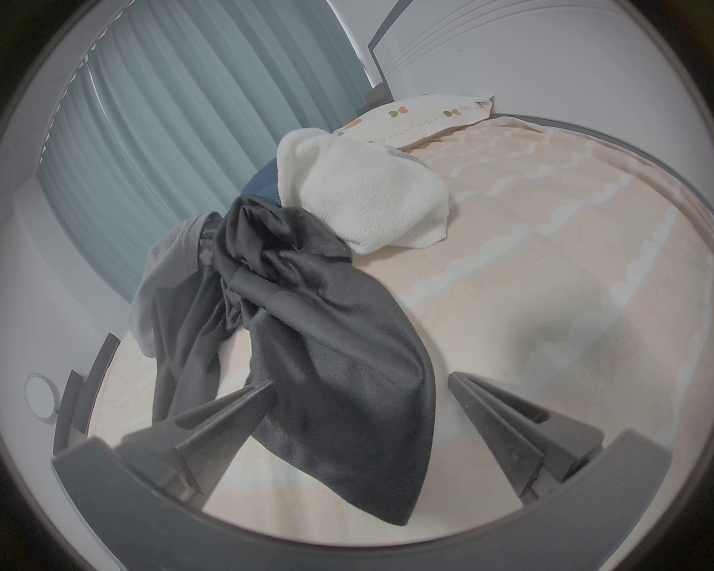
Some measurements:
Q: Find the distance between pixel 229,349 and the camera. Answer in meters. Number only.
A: 0.165
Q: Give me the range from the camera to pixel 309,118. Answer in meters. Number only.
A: 0.959
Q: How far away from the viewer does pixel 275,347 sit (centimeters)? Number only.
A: 10.9
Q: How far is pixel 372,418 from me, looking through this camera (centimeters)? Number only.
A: 7.9
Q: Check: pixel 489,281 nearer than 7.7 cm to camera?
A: no
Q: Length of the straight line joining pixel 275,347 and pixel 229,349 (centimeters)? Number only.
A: 9.9
